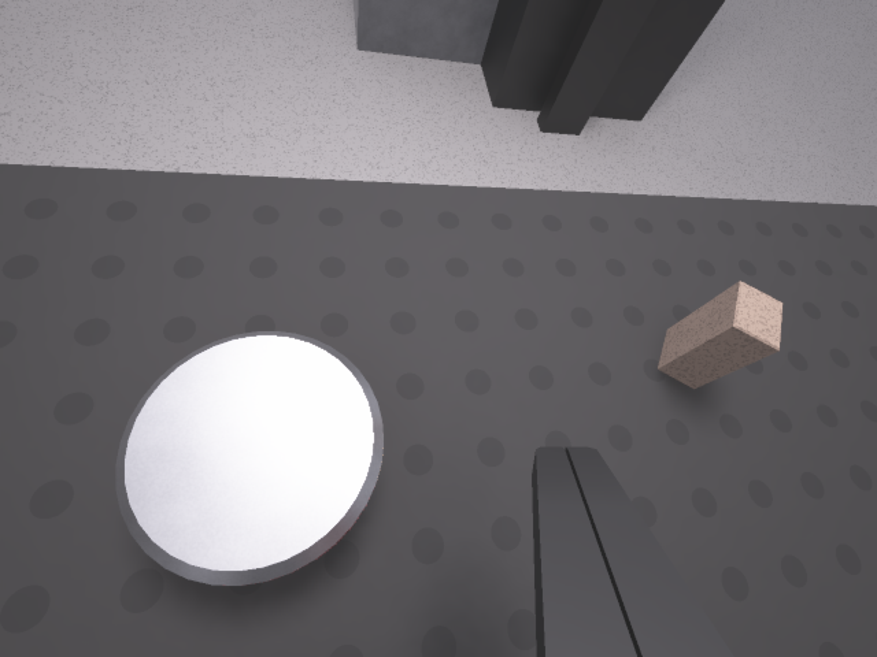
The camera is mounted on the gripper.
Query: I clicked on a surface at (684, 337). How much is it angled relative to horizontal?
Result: Approx. 90 deg.
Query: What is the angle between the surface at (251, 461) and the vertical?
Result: Approx. 90 deg.
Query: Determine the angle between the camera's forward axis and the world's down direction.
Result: Approx. 29 deg.
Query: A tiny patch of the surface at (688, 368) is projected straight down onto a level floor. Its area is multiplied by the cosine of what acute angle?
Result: Approx. 90 deg.
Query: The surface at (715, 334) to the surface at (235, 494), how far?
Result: Approx. 206 mm.
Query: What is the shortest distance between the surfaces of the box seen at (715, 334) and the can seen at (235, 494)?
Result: Approx. 154 mm.
